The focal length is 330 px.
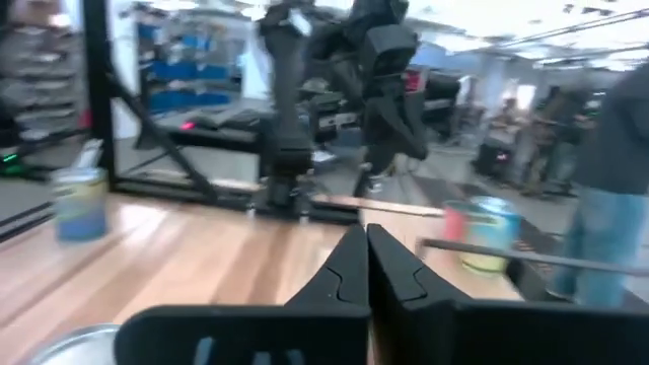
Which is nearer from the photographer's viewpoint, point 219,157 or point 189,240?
point 189,240

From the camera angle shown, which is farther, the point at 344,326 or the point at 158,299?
the point at 158,299

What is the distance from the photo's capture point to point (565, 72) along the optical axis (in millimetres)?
3813

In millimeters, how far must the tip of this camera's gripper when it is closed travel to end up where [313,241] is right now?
497

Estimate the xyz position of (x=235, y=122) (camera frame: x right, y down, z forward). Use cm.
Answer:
(-32.0, -21.7, 114.2)

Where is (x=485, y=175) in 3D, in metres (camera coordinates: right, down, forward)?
(2.120, -0.113, 4.391)

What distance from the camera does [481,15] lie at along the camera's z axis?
392.3 cm

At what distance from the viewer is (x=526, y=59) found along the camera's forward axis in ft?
12.89

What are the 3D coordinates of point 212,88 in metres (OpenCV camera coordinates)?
(-1.530, -1.272, 4.343)

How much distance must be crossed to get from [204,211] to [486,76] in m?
4.37

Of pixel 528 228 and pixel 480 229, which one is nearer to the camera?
pixel 480 229

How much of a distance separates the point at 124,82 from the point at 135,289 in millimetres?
409

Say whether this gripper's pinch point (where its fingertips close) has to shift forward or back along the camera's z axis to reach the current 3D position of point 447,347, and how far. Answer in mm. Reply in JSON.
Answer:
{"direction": "back", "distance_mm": 66}

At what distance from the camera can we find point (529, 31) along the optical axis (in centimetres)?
391.5

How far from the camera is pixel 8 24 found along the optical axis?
252.4 centimetres

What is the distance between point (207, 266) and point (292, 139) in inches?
10.88

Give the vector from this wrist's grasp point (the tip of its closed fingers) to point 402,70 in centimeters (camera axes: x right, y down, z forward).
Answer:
(7.7, -15.2, 27.4)

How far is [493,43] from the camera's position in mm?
3997

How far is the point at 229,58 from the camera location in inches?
167.52

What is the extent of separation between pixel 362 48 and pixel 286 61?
27.0 cm

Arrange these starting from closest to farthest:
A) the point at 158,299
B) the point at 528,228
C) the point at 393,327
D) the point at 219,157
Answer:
1. the point at 393,327
2. the point at 158,299
3. the point at 219,157
4. the point at 528,228

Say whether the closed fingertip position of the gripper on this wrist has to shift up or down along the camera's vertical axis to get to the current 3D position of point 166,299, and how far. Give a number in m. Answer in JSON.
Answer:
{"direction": "down", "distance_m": 0.124}

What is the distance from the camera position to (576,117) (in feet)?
12.49

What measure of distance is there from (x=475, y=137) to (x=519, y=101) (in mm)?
657

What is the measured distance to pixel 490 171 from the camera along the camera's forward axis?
434.7 cm

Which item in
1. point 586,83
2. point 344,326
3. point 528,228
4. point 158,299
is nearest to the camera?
point 344,326

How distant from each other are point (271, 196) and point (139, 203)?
261mm
